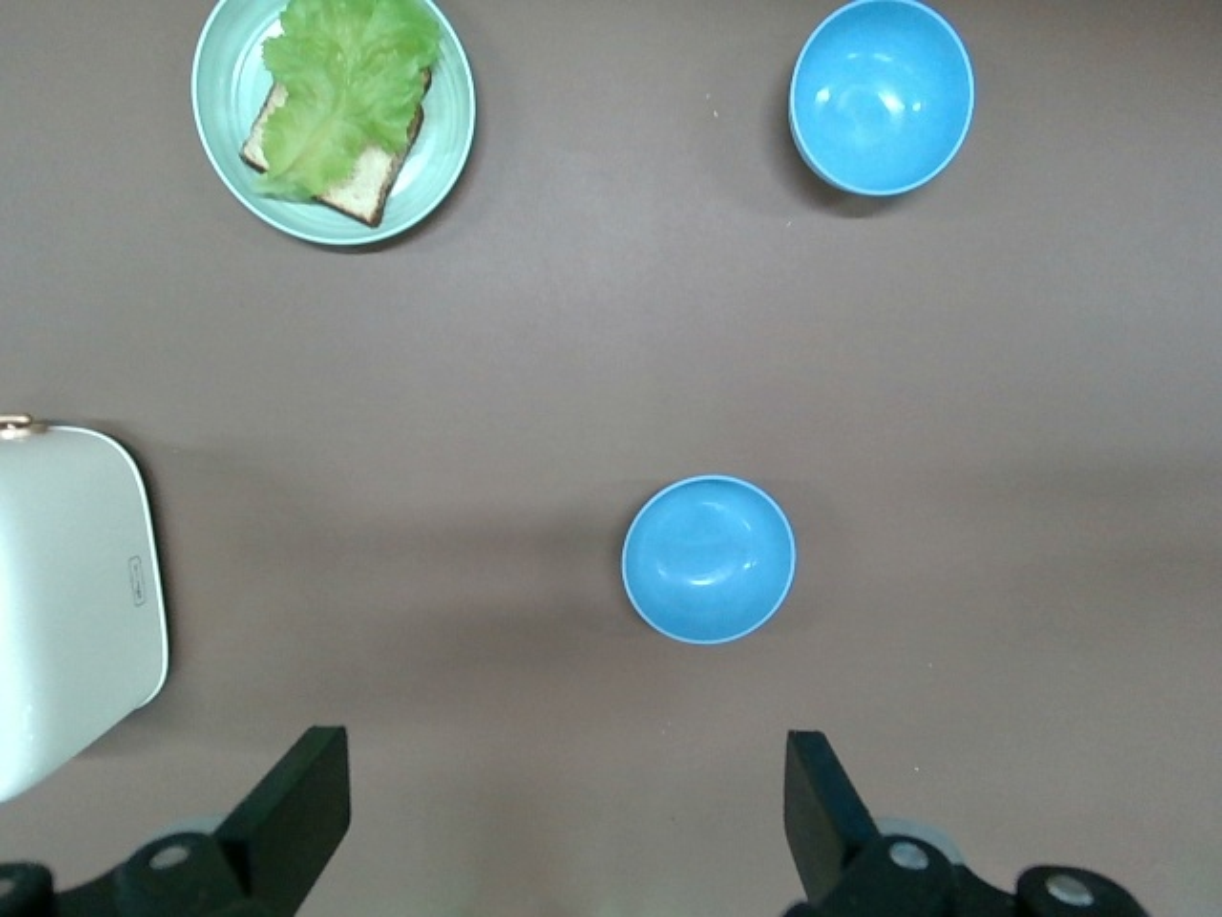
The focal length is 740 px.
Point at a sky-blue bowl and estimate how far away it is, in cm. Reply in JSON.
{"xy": [883, 92], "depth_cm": 57.0}
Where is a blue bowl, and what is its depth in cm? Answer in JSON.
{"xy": [707, 558], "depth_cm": 61.2}
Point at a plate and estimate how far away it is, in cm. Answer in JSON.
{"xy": [226, 144], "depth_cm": 54.2}
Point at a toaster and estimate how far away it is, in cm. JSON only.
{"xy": [67, 602], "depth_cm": 48.3}
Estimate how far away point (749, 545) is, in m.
0.60
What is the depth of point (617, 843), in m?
0.66
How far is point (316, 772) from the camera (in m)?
0.14
